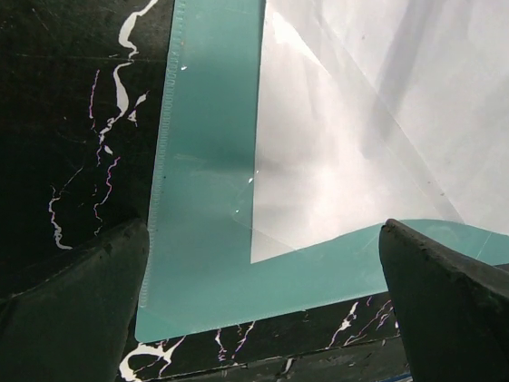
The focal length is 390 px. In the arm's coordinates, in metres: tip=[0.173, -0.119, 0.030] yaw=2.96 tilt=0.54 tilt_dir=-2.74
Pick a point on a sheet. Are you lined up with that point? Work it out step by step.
Sheet: at (460, 92)
Going straight down, the gripper lands at: (241, 197)
Error right in the picture ≈ 0.115 m
Error up in the picture ≈ 0.027 m
Picture right, in the arm's axes = (cos(yaw), sin(yaw)) = (cos(2.96), sin(2.96)) = (-0.984, 0.181)
Picture up, in the arm's axes = (-sin(yaw), cos(yaw)) = (-0.181, -0.984)
Move = error right * picture right + error up * picture up = 0.115 * (-0.984, 0.181) + 0.027 * (-0.181, -0.984) = (-0.118, -0.006) m
New position = tip + move = (0.173, -0.119) + (-0.118, -0.006) = (0.055, -0.125) m
Length of the move = sqrt((-0.118)^2 + (-0.006)^2) = 0.118 m
Lined up (within 0.02 m)? 0.118 >= 0.02, so no
